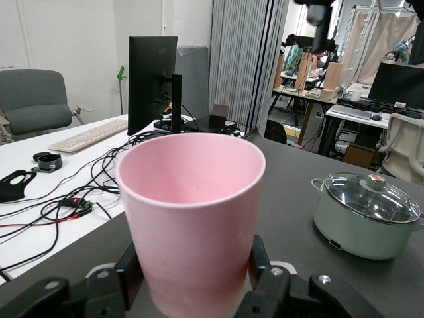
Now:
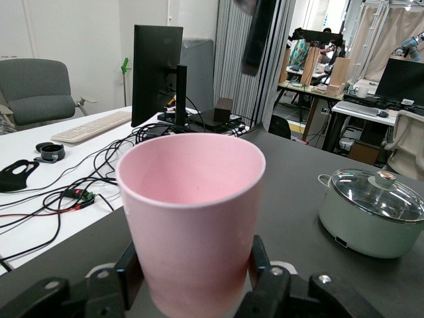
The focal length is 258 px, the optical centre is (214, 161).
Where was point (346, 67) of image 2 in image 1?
[339, 72]
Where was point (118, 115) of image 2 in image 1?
[114, 123]
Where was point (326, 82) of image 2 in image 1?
[320, 86]
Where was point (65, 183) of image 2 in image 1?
[63, 193]
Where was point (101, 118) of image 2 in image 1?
[98, 127]
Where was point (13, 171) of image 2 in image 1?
[11, 182]
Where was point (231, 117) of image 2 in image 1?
[226, 123]
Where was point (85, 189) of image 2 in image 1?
[83, 198]
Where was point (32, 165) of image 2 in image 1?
[30, 175]
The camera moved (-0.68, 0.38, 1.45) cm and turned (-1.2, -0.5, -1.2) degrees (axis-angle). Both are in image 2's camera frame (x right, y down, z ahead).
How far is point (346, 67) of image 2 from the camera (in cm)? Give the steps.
In image 1: (339, 72)
Lens distortion: small
Corrected for the turn = (339, 72) rotated by (1.2, 0.5, 1.2) degrees = (345, 68)
Disparity in x = 345 - 346 = -1 px, too small to triangulate
Estimated depth ≈ 234.0 cm
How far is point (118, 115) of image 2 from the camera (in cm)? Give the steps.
In image 1: (114, 123)
Lens distortion: small
Corrected for the turn = (114, 123) rotated by (1.2, 0.5, 1.2) degrees = (117, 116)
Disparity in x = 117 - 118 = -1 px, too small to triangulate
Estimated depth ≈ 131.9 cm
